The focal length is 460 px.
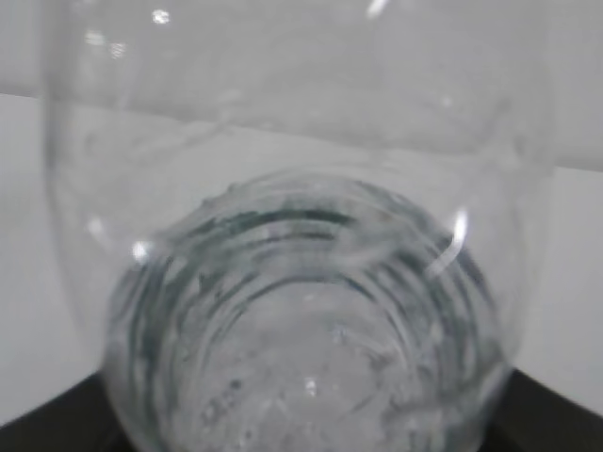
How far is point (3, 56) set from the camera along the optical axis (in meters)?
0.470

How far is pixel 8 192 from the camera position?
14.10 inches

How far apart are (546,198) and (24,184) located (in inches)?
15.91

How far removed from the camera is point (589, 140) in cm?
38.6

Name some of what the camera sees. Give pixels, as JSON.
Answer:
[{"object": "water", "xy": [311, 378]}]

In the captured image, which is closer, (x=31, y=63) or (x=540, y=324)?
(x=540, y=324)

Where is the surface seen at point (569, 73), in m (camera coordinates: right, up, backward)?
(0.203, 0.103, -0.356)

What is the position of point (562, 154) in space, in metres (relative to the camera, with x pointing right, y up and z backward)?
(0.220, 0.046, -0.398)

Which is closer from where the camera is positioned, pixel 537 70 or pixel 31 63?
pixel 537 70

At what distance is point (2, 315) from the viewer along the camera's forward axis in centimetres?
25.8

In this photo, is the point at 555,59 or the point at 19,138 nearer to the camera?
the point at 555,59

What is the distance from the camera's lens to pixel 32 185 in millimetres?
364

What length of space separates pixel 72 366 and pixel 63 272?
0.075 m

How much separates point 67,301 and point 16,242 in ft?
0.248

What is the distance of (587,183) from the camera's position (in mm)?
366

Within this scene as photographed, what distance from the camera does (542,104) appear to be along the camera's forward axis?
0.369 meters

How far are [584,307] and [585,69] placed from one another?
0.191 metres

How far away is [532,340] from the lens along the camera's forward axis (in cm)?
24.5
